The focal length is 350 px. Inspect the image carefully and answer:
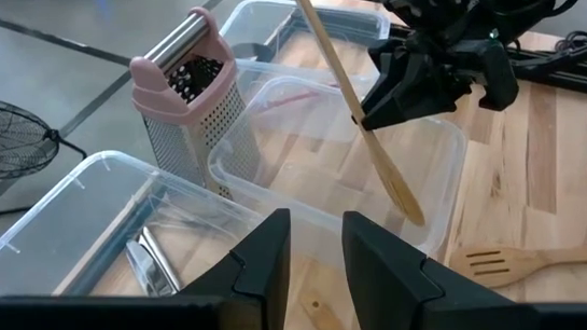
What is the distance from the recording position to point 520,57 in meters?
0.70

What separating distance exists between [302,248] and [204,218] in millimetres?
146

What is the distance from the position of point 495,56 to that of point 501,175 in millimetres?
352

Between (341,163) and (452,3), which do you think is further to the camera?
(341,163)

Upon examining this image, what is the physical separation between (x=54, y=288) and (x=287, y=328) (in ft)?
0.96

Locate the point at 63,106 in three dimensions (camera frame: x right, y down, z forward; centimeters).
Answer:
(-133.5, -34.0, 197.4)

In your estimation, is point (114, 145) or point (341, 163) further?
point (114, 145)

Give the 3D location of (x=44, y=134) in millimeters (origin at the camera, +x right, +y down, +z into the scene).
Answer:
(-1000, -123, 1364)

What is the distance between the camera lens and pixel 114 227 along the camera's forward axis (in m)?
0.48

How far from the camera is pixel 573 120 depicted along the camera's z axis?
62.3 centimetres

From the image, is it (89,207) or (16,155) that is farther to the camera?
(16,155)

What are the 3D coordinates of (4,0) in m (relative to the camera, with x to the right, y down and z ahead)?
(-2.359, -1.342, 2.781)

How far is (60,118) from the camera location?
1.91m

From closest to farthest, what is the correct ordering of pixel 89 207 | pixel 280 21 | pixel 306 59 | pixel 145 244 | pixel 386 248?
pixel 386 248, pixel 89 207, pixel 145 244, pixel 280 21, pixel 306 59

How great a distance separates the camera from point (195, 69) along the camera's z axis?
439 millimetres

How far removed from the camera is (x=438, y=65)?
308 millimetres

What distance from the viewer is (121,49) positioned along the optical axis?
231.7 centimetres

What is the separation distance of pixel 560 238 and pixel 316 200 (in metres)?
0.34

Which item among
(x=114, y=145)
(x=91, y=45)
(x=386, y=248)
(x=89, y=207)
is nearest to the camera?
(x=386, y=248)

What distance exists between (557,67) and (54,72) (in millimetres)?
2560

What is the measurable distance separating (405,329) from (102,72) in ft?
8.21

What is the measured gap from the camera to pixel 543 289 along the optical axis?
440 mm

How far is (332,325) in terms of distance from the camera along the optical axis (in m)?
0.41
